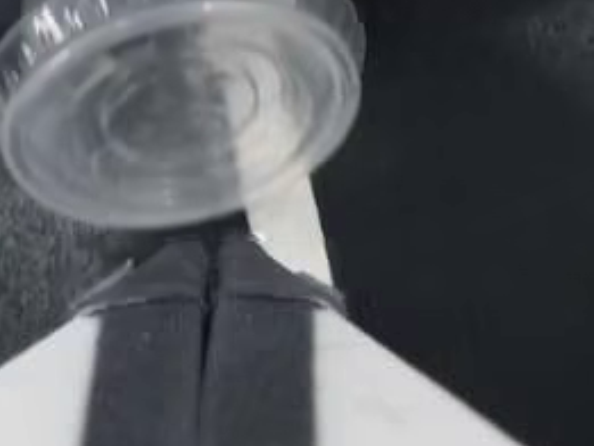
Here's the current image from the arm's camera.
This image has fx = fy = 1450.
[request] does pixel column 467, row 351 exceed 0.08 m in distance from the camera
Reply YES or NO.
[reply] YES.
[request] For this image, determine the depth of pixel column 372, row 205. Report lengths in meters.
[reply] 0.197
[request] What depth does the camera see pixel column 44, row 333 at? Report lengths in meters.
[reply] 0.199
[request] is pixel column 331, row 192 further away than 0.09 m from cam
Reply YES or NO.
[reply] YES.
[request] i need the depth for pixel column 526, row 301
Report lengths in meters.
[reply] 0.192
[request] How far does pixel column 556, row 242 lie from the point of view of this shot? Report lengths in meters.
[reply] 0.193
[request] Compute the depth of pixel column 410, row 306 in camera coordinates. Report lengths in meters.
[reply] 0.194
